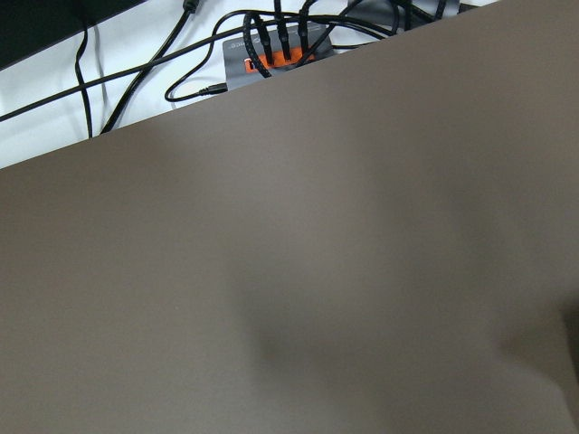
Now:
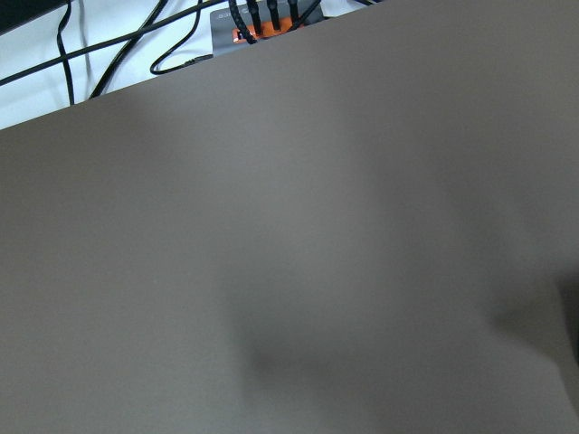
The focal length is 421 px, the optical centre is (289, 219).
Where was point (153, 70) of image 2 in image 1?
[167, 96]
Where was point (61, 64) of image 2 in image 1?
[78, 93]
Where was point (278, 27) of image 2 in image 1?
[289, 57]
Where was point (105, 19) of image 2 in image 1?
[120, 47]
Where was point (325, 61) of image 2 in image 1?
[335, 94]
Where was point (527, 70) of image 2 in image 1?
[529, 104]
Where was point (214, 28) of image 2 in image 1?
[227, 58]
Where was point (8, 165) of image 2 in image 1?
[33, 194]
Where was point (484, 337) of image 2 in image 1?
[491, 362]
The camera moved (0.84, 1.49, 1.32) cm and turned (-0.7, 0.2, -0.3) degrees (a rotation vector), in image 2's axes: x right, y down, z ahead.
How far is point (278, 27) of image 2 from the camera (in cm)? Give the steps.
In image 1: (289, 57)
Lens distortion: small
Without the rotation = (289, 57) rotated by (0.7, -0.2, 0.3) degrees = (288, 51)
Parallax in y = 51 − 27 = 24 px
Pixels from centre = 51 − 219 = -168 px
Depth = (focal length × move down − pixels from centre × move ahead) ÷ parallax = (421 × 1.49 − (-168) × 1.32) ÷ 24 = (627.29 − (-221.76)) ÷ 24 = 849.05 ÷ 24 = 35.4 cm
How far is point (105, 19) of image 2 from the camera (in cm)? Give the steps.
In image 1: (120, 47)
Lens distortion: small
Without the rotation = (120, 47) rotated by (0.7, -0.2, 0.3) degrees = (118, 40)
Parallax in y = 40 − 19 = 21 px
Pixels from centre = 40 − 219 = -179 px
Depth = (focal length × move down − pixels from centre × move ahead) ÷ parallax = (421 × 1.49 − (-179) × 1.32) ÷ 21 = (627.29 − (-236.28)) ÷ 21 = 863.57 ÷ 21 = 41.1 cm
